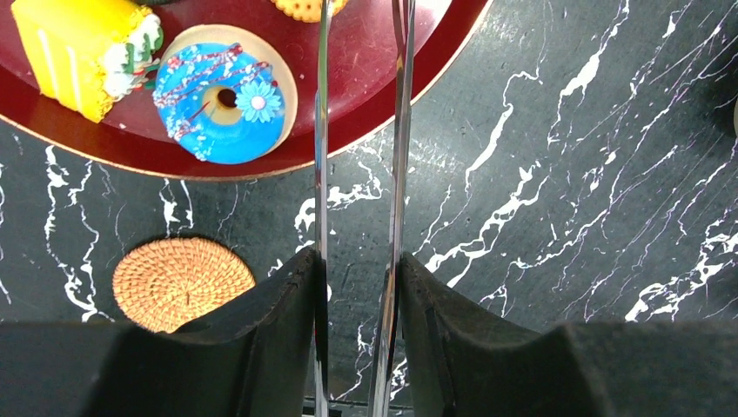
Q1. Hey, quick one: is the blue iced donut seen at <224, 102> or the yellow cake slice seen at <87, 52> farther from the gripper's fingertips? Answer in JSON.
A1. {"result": "yellow cake slice"}

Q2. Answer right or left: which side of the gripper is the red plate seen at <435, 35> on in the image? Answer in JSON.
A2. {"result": "right"}

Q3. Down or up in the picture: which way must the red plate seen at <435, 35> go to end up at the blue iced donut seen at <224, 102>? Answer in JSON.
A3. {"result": "down"}

